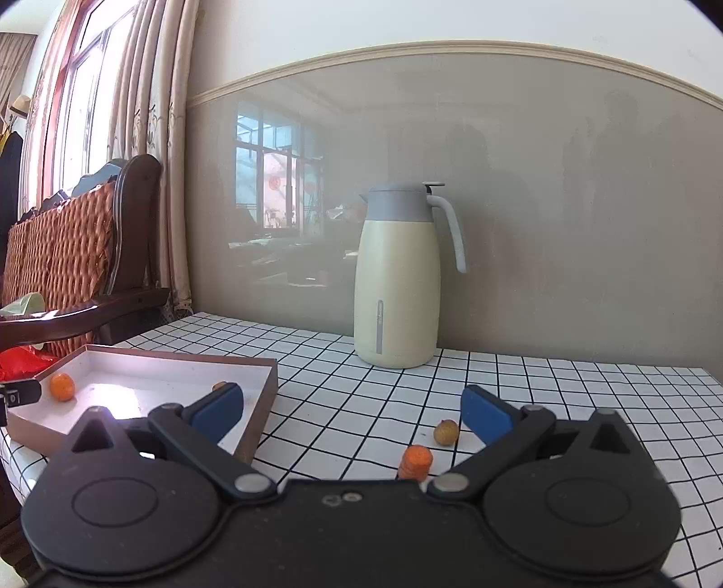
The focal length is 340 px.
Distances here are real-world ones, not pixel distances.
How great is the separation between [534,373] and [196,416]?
0.503 meters

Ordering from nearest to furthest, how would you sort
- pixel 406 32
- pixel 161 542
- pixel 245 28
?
pixel 161 542 → pixel 406 32 → pixel 245 28

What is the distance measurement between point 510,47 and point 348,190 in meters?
0.430

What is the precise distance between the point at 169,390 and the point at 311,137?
52.5 centimetres

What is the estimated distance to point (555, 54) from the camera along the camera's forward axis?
39.6 centimetres

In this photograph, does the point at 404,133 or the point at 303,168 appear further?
the point at 303,168

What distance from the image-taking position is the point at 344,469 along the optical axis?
0.291 m

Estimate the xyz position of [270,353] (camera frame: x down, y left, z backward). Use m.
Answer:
(0.075, 0.141, -0.551)

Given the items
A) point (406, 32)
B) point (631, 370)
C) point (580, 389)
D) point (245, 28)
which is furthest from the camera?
point (245, 28)

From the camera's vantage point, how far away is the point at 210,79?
26.57 inches

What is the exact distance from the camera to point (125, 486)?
4.6cm

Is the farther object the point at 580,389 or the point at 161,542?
the point at 580,389

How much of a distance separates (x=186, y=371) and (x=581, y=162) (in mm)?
706

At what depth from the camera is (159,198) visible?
0.716m

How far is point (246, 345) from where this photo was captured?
58.5 cm

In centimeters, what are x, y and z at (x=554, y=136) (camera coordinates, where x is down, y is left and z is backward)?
(-29.6, -34.3, -44.9)

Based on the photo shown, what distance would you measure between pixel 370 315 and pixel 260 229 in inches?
14.05

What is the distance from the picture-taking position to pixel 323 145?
0.606m

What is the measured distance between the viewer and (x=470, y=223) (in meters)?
0.544

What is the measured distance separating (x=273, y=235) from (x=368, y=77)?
38.4cm

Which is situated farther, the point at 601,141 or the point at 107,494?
the point at 601,141

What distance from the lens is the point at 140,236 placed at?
689 millimetres

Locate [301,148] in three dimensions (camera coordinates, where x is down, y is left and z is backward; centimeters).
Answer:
(-32.4, 11.0, -62.5)
